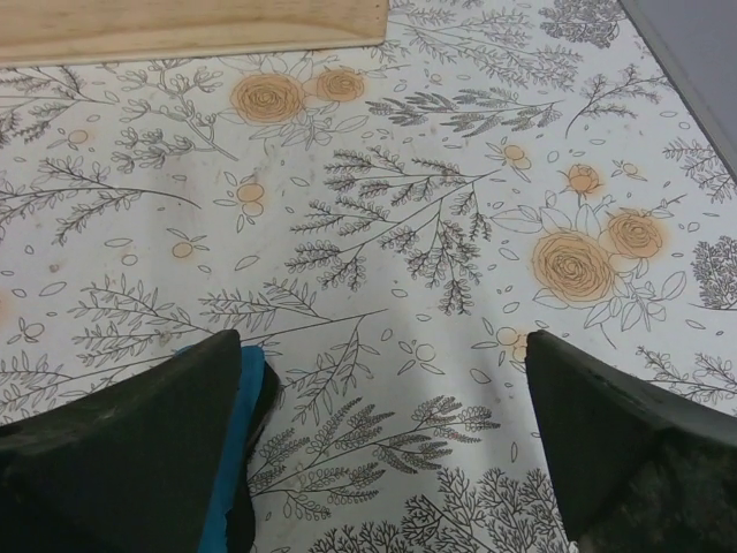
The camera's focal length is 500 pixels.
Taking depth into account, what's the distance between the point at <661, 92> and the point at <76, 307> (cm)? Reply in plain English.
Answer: A straight line from the point at <661, 92> to the point at <76, 307> would be 33.3cm long.
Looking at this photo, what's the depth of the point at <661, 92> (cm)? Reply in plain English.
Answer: The range from the camera to the point at <661, 92> is 29.5cm.
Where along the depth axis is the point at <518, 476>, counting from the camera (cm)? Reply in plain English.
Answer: The estimated depth of the point at <518, 476> from the camera is 18.4cm.
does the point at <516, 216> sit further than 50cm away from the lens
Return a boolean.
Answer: False
